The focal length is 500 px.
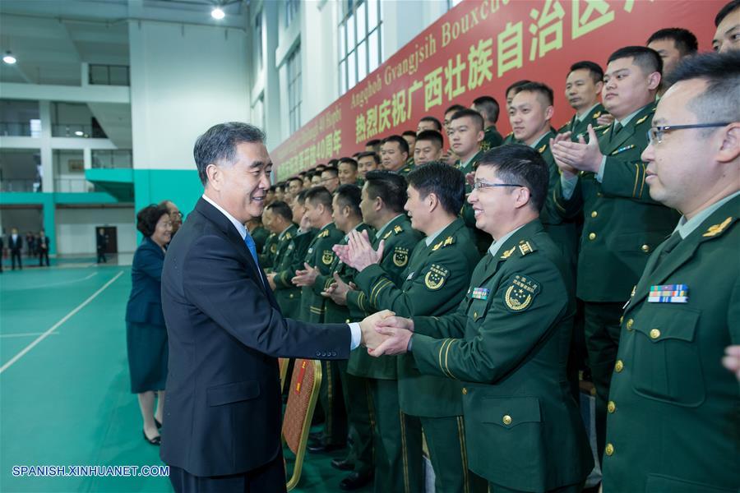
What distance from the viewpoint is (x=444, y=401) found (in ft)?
6.46

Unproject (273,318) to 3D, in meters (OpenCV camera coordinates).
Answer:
(-0.28, 0.21, 1.45)

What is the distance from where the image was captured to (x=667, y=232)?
2.04 meters

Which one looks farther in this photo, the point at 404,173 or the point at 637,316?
the point at 404,173

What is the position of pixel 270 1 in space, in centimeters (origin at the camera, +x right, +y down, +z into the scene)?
(-291, -722, 1484)

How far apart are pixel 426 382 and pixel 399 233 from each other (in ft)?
2.75

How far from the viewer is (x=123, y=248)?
25.2 m

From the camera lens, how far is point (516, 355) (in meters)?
1.42

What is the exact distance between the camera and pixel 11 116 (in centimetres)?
2358

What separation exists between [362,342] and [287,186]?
5.46 m

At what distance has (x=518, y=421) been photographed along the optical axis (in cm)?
144

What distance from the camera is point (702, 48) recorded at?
251 cm

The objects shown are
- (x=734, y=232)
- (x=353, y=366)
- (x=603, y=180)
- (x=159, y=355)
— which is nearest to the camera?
(x=734, y=232)

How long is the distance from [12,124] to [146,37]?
36.6ft

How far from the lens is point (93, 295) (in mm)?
10352

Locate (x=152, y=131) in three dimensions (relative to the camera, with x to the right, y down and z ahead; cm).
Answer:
(-746, -396, 1731)

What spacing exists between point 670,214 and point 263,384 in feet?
5.62

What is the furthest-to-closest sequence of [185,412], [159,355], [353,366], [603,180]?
[159,355]
[353,366]
[603,180]
[185,412]

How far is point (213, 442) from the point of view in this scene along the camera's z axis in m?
1.39

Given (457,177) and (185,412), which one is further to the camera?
(457,177)

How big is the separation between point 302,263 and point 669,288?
3.22 m

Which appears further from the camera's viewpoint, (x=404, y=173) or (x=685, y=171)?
(x=404, y=173)

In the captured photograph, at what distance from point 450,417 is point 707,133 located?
1369mm
